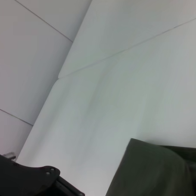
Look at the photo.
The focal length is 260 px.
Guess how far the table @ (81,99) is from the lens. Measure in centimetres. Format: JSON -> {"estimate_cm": 75.4}
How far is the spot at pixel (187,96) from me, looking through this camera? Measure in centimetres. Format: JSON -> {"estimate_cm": 41.6}
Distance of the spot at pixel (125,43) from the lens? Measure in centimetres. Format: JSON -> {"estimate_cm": 70.4}
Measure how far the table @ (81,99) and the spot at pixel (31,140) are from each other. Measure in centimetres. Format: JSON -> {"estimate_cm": 30.4}
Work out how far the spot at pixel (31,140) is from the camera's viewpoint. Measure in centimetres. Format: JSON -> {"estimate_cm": 94.1}
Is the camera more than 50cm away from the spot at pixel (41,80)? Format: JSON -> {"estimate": true}
